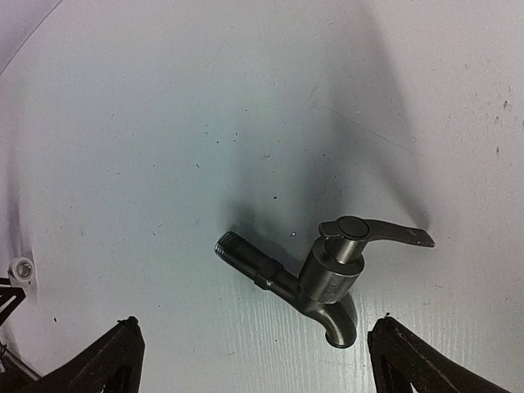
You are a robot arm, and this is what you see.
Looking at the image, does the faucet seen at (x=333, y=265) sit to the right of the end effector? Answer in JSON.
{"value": true}
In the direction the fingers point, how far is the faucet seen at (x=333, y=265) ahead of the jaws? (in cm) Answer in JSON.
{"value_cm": 4.1}
